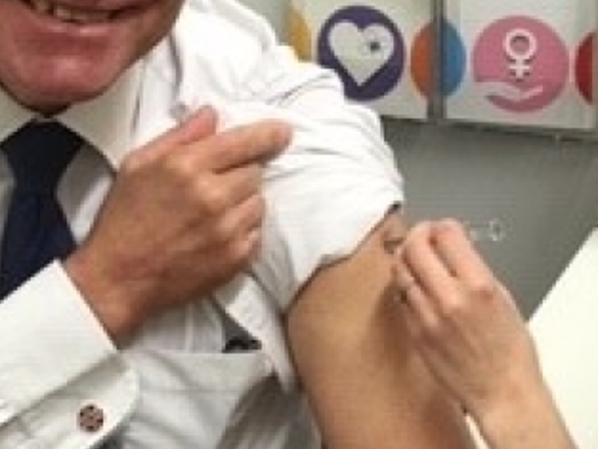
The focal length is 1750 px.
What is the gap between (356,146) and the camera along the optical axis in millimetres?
1598

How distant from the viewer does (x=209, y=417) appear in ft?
5.08

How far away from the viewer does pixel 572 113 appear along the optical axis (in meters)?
2.17

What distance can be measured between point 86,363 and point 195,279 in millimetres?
118

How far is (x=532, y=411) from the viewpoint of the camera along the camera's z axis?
1381mm

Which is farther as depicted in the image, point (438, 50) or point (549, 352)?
point (438, 50)

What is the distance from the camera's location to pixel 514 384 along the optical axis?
1.40 m

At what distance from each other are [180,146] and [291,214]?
4.6 inches

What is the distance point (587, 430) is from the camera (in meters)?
1.56

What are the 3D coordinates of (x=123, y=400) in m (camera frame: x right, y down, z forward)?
(-0.15, 0.15, 1.48)

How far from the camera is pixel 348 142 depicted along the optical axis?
160cm

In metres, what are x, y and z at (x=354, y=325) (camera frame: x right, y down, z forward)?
(0.05, 0.09, 1.54)

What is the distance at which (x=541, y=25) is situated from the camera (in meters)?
2.14

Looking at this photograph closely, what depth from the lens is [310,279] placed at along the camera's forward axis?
1545 mm

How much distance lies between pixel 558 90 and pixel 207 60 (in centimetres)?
67

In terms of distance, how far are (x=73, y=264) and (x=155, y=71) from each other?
9.1 inches

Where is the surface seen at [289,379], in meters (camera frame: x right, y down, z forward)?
(-0.01, 0.14, 1.59)

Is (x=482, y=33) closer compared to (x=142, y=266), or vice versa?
(x=142, y=266)

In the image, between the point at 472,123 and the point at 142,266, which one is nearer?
the point at 142,266

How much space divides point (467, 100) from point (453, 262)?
810 millimetres

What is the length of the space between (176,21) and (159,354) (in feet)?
0.99
